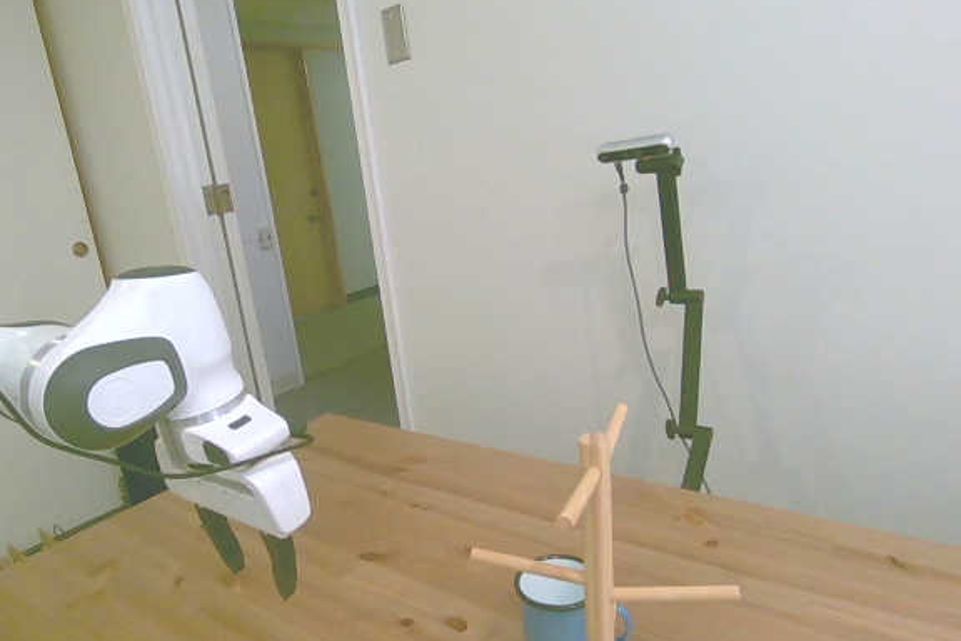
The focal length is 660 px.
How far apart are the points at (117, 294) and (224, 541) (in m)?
0.304
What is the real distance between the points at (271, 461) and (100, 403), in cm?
15.3
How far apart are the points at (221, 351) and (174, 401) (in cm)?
6.7
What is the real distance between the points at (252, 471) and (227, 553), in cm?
18.8
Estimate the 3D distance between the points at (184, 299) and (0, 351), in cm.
16.1
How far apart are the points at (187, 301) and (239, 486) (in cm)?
18.1
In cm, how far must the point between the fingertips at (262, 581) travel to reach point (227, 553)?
5.0
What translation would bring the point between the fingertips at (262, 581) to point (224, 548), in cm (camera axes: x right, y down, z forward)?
-4.3, -3.4, 0.7
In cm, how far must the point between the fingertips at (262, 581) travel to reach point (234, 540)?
5.6
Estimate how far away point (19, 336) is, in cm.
57.2
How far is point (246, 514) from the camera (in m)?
0.627
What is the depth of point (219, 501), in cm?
65.1
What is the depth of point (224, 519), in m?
0.709
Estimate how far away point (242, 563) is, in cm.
73.1
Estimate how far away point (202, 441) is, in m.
0.587
